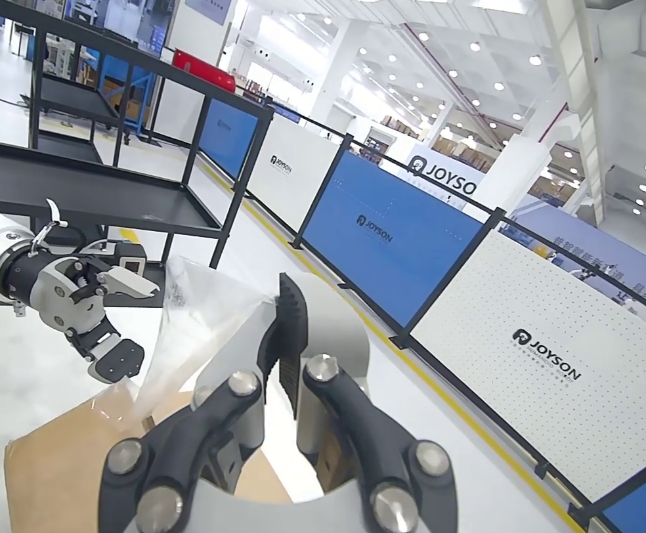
**Question:** I need to know which is nearer the camera, the point at (437, 462) or the box at (60, 497).
**Answer:** point at (437, 462)

**Question:** What's the depth of the point at (132, 329) in this frame? In centimetres, please. Digits only.
**Answer:** 62.9

**Question:** Work out how far the point at (391, 474) is from the box at (60, 497). In centimetres, please. Digits only.
**Answer:** 33.6

